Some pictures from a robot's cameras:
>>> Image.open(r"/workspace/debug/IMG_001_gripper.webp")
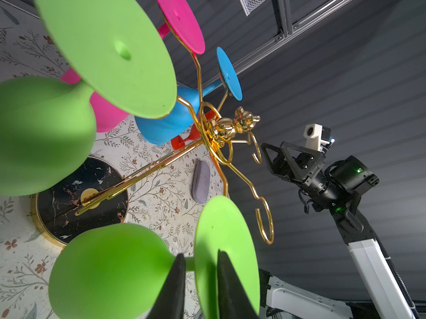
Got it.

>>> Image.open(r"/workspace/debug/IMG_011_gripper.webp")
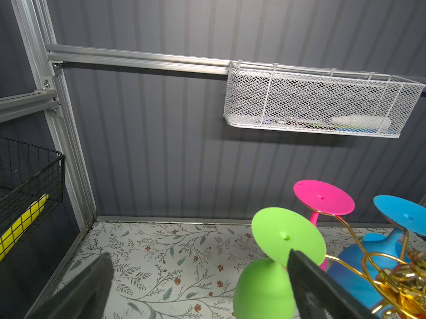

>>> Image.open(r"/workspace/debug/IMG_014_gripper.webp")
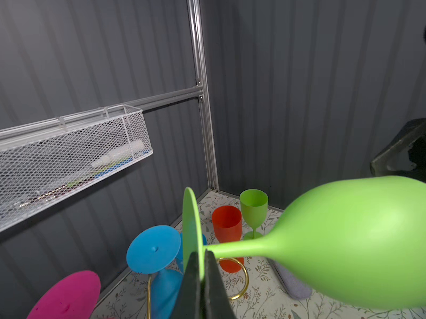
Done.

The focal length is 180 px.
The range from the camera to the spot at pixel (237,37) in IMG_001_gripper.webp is 0.69 m.
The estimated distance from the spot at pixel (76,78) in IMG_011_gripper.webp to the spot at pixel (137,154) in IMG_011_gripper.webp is 0.24 m.
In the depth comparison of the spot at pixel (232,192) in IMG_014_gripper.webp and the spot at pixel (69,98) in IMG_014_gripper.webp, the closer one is the spot at pixel (69,98) in IMG_014_gripper.webp.
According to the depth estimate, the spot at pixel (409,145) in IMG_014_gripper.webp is 0.19 m from the camera.
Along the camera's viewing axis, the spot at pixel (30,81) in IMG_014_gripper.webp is 0.33 m out.
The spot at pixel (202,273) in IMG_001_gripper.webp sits 0.08 m from the camera.
